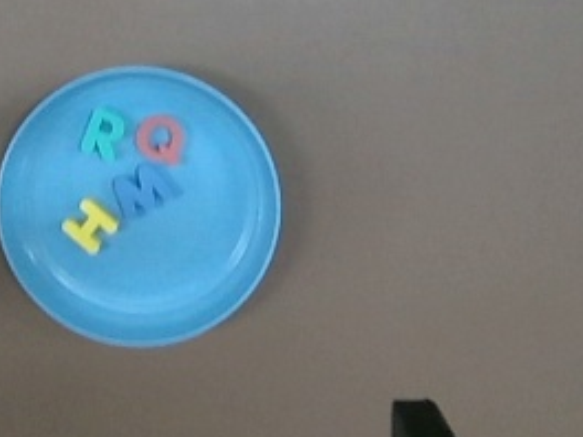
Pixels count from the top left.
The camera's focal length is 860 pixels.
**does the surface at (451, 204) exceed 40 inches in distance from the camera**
nope

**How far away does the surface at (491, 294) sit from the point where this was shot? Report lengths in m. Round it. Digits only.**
0.65

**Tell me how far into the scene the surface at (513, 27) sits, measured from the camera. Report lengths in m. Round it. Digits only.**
0.60

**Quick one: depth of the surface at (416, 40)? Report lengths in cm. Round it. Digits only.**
60

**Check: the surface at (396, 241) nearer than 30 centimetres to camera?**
nope

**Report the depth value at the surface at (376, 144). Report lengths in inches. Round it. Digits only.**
24

